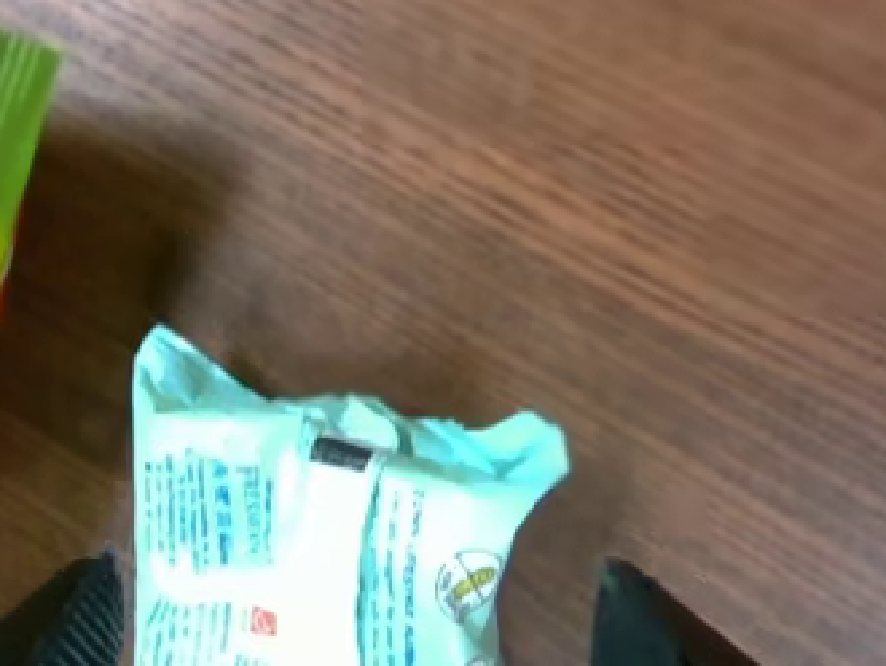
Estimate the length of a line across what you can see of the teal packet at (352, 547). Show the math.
Physical size ≈ 5.9 cm
Edge pixels: (138, 547), (508, 547)
Apparent size = 508 - 138 = 370 px
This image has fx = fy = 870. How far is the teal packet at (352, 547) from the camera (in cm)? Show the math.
Depth = focal length * physical size / apparent size = 870 * 5.9 / 370 = 13.9 cm
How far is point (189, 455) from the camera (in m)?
0.14
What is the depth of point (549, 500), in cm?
16.8
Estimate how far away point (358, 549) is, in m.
0.14
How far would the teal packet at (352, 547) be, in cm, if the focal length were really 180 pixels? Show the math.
Depth = focal length * physical size / apparent size = 180 * 5.9 / 370 = 2.9 cm
